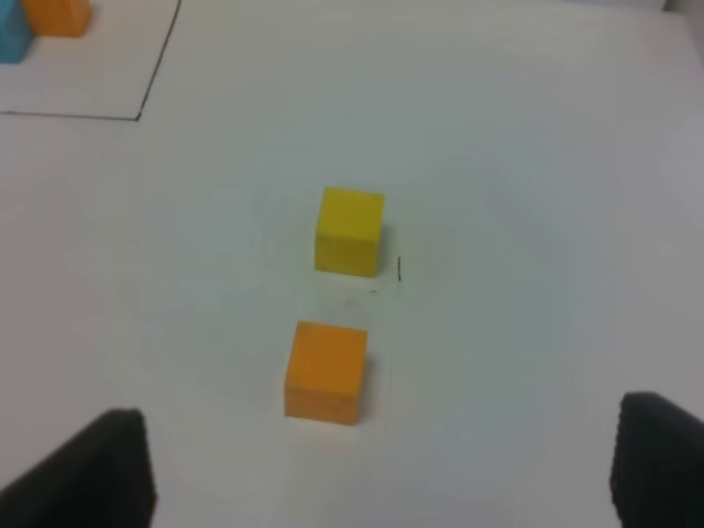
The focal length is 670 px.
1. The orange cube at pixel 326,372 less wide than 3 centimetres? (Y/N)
N.
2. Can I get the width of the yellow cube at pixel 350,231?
4.0 centimetres.
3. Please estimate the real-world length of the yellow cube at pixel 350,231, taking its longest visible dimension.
5.7 centimetres.
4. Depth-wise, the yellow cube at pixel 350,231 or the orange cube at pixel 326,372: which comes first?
The orange cube.
